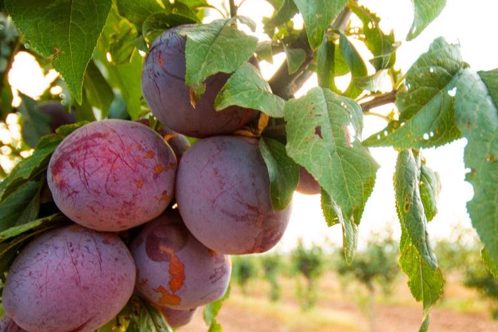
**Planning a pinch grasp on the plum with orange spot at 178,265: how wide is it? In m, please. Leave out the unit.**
0.037

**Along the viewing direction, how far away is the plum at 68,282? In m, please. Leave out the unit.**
0.188

